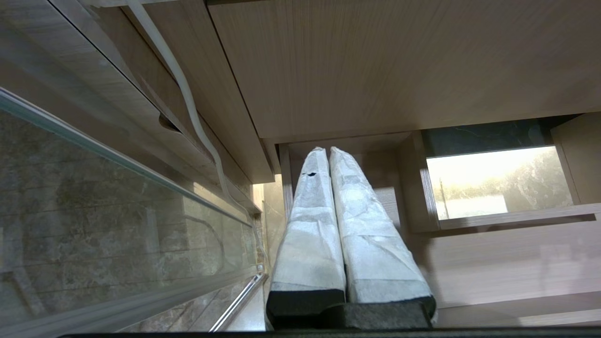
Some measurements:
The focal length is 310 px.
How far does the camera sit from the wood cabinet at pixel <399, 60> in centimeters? 19.4 cm
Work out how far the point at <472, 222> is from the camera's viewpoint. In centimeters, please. 35.9 cm
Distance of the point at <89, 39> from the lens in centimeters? 12.3 cm
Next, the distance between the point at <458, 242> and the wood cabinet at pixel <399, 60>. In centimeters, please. 29.6 cm
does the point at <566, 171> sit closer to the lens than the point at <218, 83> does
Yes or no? No
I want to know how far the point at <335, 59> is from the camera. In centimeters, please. 18.6 cm
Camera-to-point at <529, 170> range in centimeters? 42.3 cm
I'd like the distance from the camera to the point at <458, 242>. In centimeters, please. 39.6 cm
